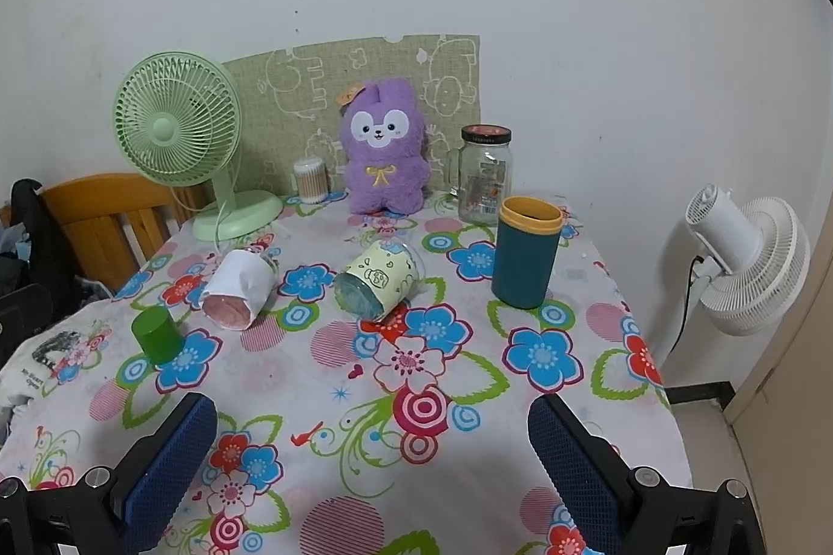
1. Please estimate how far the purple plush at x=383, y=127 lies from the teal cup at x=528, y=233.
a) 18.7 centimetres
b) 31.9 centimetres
b
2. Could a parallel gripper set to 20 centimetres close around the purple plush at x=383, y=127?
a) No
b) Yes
b
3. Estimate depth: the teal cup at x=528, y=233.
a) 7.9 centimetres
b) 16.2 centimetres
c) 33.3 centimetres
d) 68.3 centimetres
c
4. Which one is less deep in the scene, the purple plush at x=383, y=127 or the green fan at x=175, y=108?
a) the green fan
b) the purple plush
a
